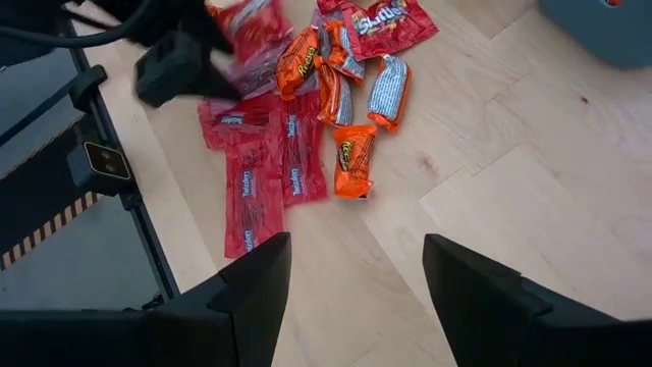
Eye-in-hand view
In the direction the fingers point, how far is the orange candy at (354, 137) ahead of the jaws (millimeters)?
About 191 millimeters
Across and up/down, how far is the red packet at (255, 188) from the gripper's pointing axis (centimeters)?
Left by 7.9 centimeters, down by 5.7 centimeters
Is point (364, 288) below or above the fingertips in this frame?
Below
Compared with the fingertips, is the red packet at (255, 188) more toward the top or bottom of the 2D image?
Top
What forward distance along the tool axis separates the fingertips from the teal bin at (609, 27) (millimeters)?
About 156 millimeters
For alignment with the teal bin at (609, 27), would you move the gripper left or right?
Right
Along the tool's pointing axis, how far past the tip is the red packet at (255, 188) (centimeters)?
About 19.6 centimeters
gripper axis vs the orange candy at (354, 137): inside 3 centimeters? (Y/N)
Y
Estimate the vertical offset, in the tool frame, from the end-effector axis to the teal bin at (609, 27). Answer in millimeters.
Up by 78 millimeters
